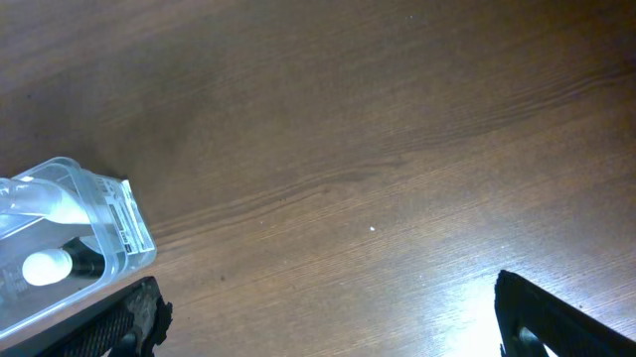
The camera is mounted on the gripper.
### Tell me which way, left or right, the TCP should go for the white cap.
Compared with the jaws, the white cap is off to the left.

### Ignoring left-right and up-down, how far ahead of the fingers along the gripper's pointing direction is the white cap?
The white cap lies ahead of the gripper tips, along the gripper axis, by 15.0 cm.

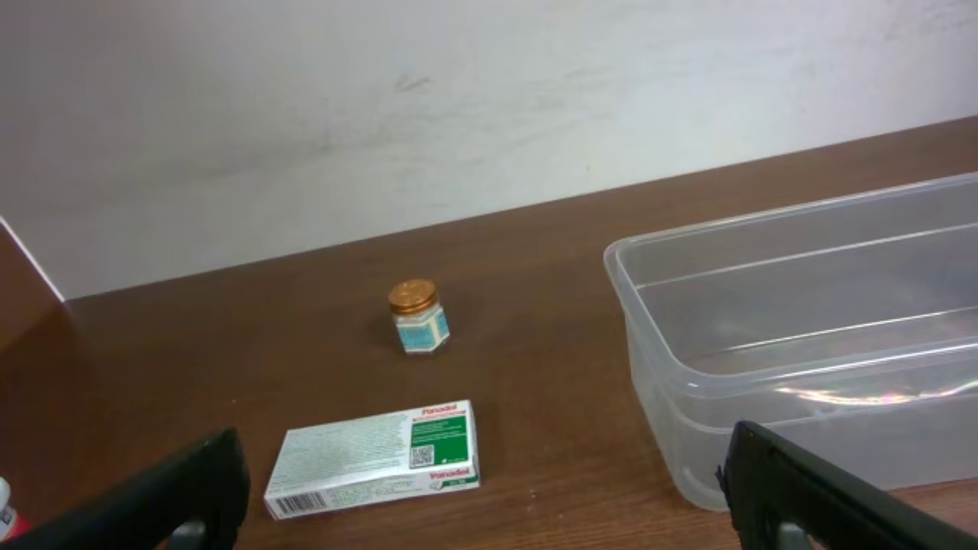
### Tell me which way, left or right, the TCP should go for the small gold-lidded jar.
Compared with the jaws, the small gold-lidded jar is off to the left.

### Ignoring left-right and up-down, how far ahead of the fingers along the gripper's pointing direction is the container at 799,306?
The container at 799,306 lies ahead of the gripper tips, along the gripper axis, by 21.3 cm.

